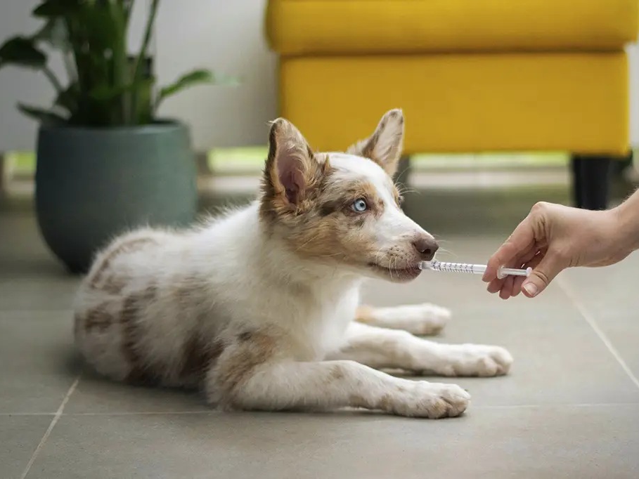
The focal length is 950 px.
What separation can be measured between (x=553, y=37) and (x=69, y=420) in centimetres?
217

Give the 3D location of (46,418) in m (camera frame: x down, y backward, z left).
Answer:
(0.38, -2.00, 0.57)

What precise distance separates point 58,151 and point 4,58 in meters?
0.34

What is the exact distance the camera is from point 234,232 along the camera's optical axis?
2185 millimetres

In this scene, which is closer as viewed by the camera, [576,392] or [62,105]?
[576,392]

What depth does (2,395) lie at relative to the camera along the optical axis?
2.15m

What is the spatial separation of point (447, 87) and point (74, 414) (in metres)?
1.91

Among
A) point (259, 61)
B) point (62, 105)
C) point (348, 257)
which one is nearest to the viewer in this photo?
point (348, 257)

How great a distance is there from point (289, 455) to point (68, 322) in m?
1.13

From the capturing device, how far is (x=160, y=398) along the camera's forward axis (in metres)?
2.11

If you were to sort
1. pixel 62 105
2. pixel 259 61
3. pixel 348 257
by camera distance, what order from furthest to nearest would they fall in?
pixel 259 61
pixel 62 105
pixel 348 257

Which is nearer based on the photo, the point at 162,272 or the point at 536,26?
the point at 162,272

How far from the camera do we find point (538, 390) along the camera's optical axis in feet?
6.93

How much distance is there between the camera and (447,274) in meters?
3.16

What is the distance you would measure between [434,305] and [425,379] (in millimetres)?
596

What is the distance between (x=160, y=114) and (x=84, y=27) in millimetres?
903

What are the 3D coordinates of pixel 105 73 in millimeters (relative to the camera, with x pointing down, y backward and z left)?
(-539, -3084, 695)

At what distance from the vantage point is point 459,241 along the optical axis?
11.5ft

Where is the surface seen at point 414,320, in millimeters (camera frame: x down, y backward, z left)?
(214, -2492, -250)

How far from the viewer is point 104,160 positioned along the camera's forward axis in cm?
307

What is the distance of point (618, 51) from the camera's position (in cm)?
339

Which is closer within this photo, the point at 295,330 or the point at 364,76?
the point at 295,330

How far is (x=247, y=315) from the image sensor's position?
2034mm
